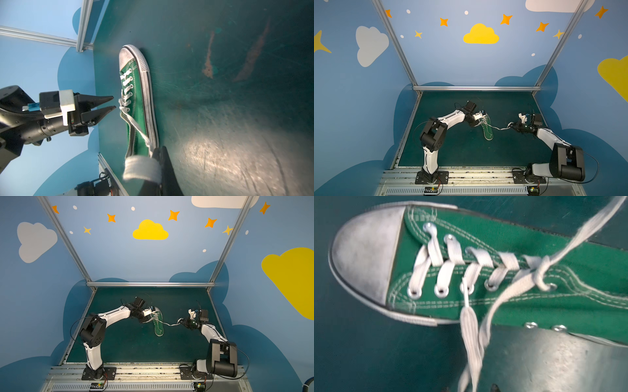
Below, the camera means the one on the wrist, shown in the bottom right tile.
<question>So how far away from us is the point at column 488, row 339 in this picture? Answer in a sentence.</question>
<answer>By my estimate, the point at column 488, row 339 is 105mm from the camera.</answer>
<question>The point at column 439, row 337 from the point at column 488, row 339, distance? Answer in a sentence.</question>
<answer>As the crow flies, the point at column 439, row 337 to the point at column 488, row 339 is 57mm.</answer>
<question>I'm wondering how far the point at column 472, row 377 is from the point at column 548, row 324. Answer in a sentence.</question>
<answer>The point at column 472, row 377 lies at a distance from the point at column 548, row 324 of about 62mm.</answer>
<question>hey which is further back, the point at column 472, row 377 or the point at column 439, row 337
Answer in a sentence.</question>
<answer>For the point at column 472, row 377 versus the point at column 439, row 337, the deeper object is the point at column 439, row 337.</answer>
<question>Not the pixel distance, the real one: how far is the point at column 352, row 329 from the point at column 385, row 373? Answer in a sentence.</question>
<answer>A string stretched from the point at column 352, row 329 to the point at column 385, row 373 would measure 49mm.</answer>
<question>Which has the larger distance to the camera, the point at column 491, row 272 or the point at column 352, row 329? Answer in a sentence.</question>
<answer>In terms of distance to the camera, between the point at column 491, row 272 and the point at column 352, row 329 the larger belongs to the point at column 352, row 329.</answer>
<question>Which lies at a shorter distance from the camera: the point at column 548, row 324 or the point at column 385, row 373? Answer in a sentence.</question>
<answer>Out of the point at column 548, row 324 and the point at column 385, row 373, closest to the camera is the point at column 548, row 324.</answer>
